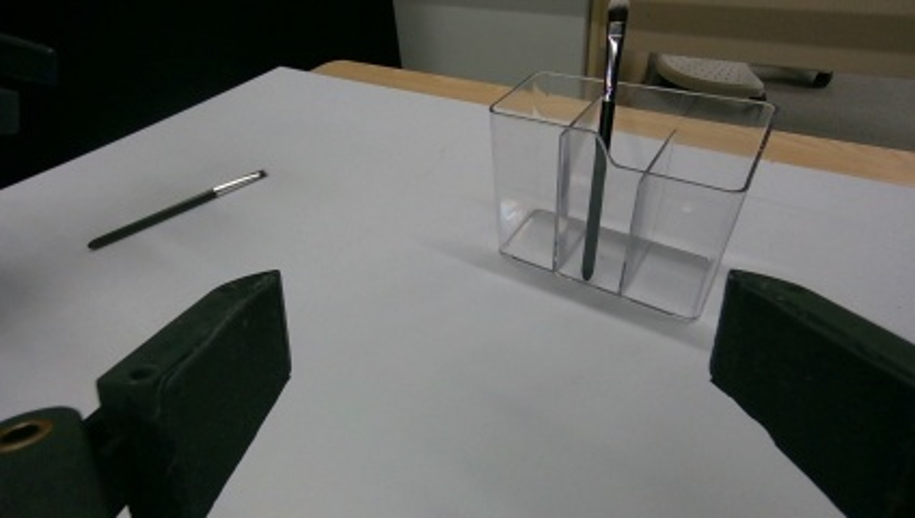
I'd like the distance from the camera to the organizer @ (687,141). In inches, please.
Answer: 10.1 inches
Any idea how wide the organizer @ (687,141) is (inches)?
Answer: 4.9 inches
